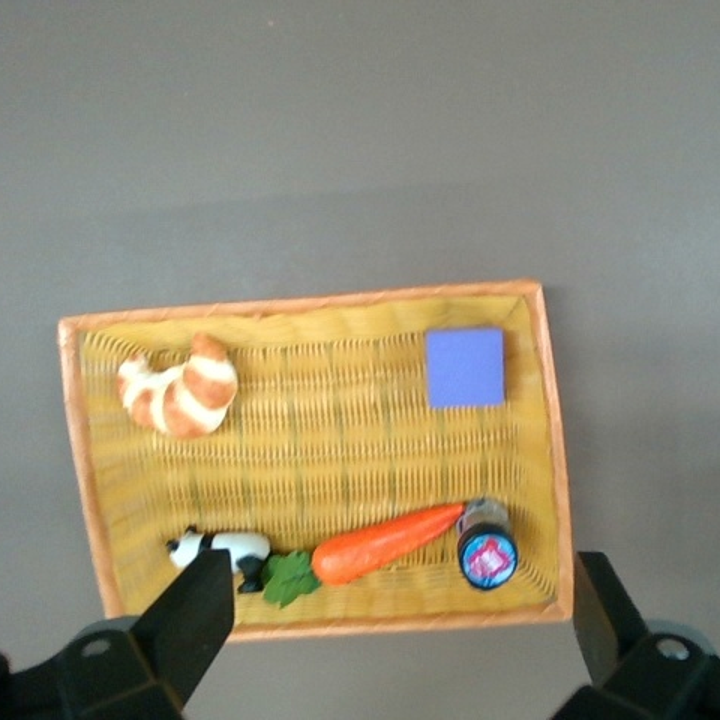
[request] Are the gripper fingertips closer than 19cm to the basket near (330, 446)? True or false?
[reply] false
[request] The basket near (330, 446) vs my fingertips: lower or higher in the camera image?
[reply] higher
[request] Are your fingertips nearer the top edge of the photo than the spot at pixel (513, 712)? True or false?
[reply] true
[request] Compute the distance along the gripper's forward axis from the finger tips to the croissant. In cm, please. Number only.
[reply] 31.6
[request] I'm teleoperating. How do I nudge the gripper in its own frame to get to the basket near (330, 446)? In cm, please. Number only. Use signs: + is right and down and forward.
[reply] [-9.0, 4.2, 36.3]
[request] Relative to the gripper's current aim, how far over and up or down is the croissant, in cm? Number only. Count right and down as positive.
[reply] [-20.2, -0.6]
